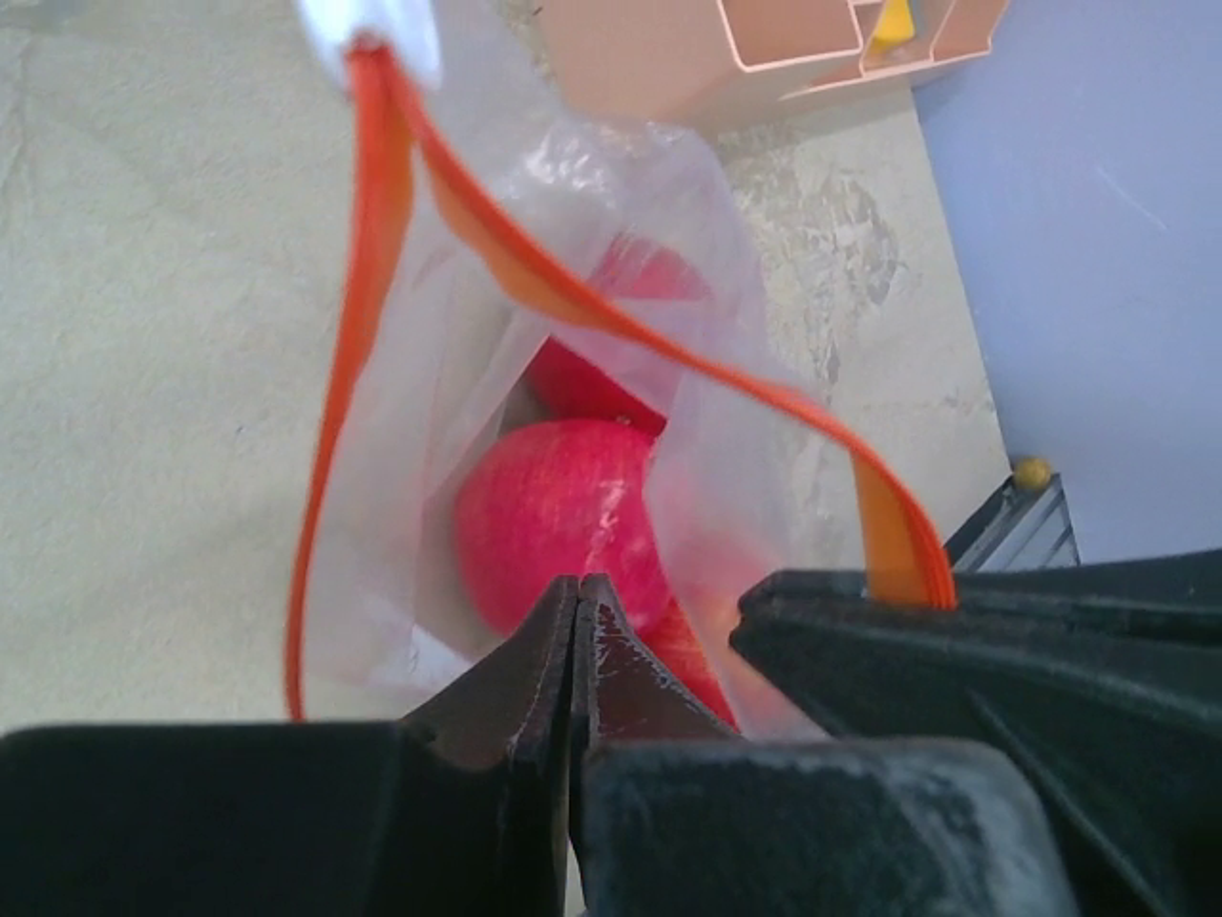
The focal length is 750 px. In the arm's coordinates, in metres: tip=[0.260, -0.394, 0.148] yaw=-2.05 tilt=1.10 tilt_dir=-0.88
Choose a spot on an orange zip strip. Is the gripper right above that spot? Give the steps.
Orange zip strip: at (905, 558)
Going straight down, the gripper lands at: (356, 578)
Offset right in the image ~ 0.020 m
Offset up in the image ~ 0.006 m
Image right, in the arm's axes = (cos(yaw), sin(yaw)) = (cos(-2.05), sin(-2.05)) = (-0.461, -0.887)
Image up, in the arm's axes = (-sin(yaw), cos(yaw)) = (0.887, -0.461)
Move = offset right * image right + offset up * image up = 0.020 * (-0.461, -0.887) + 0.006 * (0.887, -0.461) = (-0.004, -0.021) m
Goal = tip + move = (0.260, -0.394) + (-0.004, -0.021) = (0.256, -0.415) m
Length of the move = sqrt((-0.004)**2 + (-0.021)**2) = 0.021 m
Lined up (within 0.02 m)? 0.021 >= 0.02, so no
